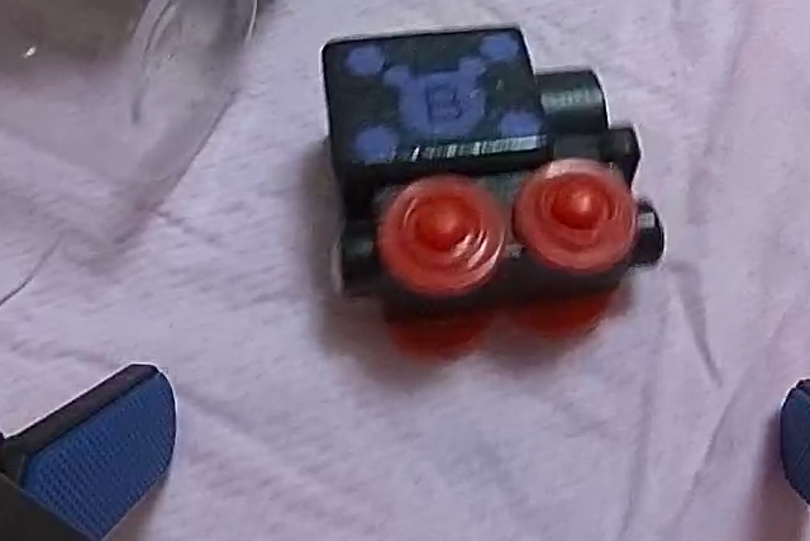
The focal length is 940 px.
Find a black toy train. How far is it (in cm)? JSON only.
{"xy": [481, 170], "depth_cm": 15.0}
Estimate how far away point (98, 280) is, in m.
0.161
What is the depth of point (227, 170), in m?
0.175
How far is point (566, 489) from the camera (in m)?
0.147
